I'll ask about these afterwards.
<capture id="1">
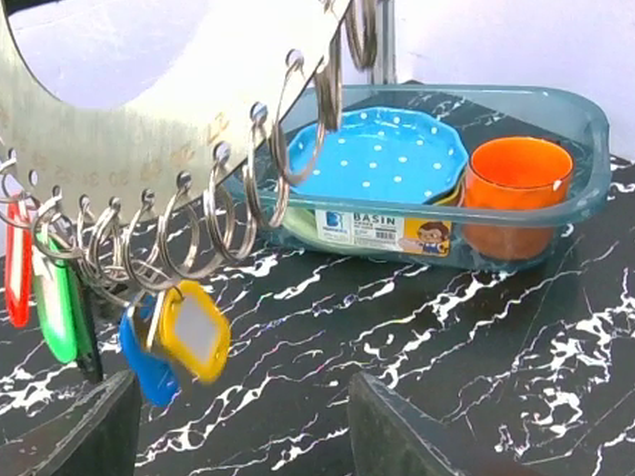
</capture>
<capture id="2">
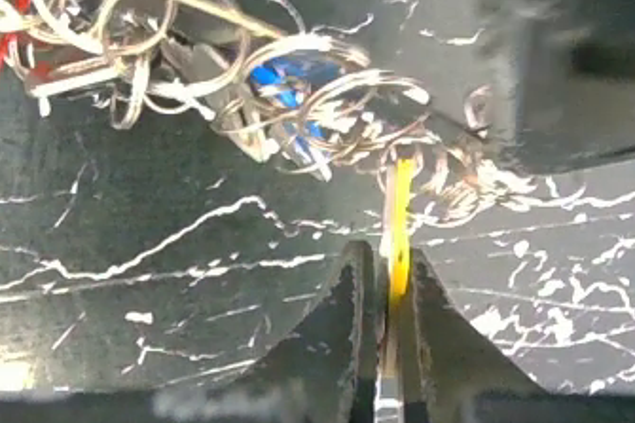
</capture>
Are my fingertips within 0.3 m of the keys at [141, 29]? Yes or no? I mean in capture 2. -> Yes.
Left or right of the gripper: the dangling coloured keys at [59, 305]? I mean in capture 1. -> left
